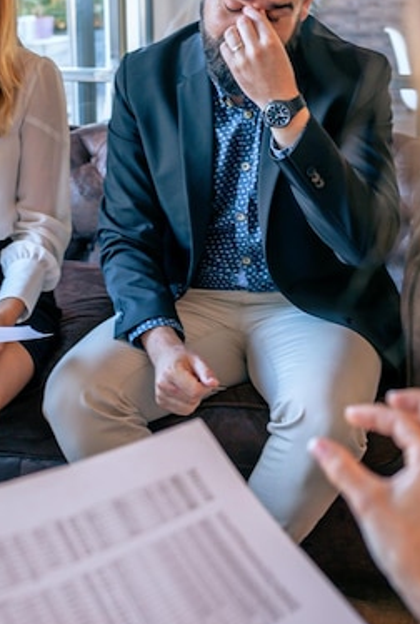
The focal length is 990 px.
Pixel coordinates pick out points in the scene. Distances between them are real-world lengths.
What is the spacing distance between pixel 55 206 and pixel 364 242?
765mm

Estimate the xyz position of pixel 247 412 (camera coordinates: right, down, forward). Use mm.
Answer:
(78, 208, 2047)

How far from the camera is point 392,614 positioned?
2104 millimetres

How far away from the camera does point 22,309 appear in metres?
2.11

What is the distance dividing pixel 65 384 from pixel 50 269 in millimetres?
325

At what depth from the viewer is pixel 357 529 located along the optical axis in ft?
6.88

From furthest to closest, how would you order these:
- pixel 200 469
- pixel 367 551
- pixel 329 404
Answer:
pixel 367 551 > pixel 329 404 > pixel 200 469

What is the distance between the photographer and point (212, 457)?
3.29 feet

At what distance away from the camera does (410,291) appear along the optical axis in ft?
4.30

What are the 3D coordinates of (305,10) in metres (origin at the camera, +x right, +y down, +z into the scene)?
(0.20, -0.62, 2.02)

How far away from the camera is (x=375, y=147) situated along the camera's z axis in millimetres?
2003

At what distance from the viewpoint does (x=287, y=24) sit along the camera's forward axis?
1.94 meters

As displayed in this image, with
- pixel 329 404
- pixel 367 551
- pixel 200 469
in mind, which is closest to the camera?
pixel 200 469

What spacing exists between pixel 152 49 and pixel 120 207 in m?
0.35

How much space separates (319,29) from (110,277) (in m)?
0.69

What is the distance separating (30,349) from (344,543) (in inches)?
31.1

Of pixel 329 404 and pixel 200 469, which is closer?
pixel 200 469

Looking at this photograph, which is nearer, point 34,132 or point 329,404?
point 329,404

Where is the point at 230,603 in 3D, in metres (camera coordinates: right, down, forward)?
(0.02, 0.25, 0.85)

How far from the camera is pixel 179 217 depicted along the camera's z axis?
210 cm

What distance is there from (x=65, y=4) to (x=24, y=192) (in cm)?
288

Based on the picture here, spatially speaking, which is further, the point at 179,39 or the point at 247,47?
the point at 179,39

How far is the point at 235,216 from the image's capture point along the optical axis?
207 cm
